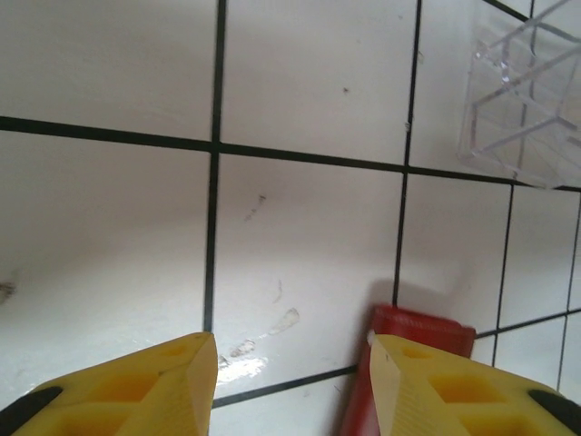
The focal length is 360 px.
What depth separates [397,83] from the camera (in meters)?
0.17

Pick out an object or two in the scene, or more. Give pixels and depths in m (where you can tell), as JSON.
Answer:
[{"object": "card holder", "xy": [418, 329], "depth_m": 0.168}, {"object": "clear plastic stand", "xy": [526, 95]}]

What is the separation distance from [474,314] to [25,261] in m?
0.23

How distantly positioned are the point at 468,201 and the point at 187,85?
16.9cm

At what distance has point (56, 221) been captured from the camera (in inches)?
4.32

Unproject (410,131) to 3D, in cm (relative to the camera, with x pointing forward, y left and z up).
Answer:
(18.1, -6.2, 4.5)

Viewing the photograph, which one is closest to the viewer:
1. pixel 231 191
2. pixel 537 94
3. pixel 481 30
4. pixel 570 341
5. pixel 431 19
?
pixel 231 191

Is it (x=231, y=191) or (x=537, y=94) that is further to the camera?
(x=537, y=94)

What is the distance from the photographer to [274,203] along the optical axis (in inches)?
5.77

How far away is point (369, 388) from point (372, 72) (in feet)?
0.48

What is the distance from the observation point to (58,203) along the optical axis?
0.359 ft

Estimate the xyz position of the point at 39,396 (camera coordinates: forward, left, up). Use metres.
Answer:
(0.061, 0.043, -0.030)

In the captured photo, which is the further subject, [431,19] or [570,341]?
[570,341]

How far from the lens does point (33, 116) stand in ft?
0.34

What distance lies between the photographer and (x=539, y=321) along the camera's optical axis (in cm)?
26.8

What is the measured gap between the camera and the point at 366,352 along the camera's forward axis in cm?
17.4

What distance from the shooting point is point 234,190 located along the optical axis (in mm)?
137

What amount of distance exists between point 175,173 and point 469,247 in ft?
0.58
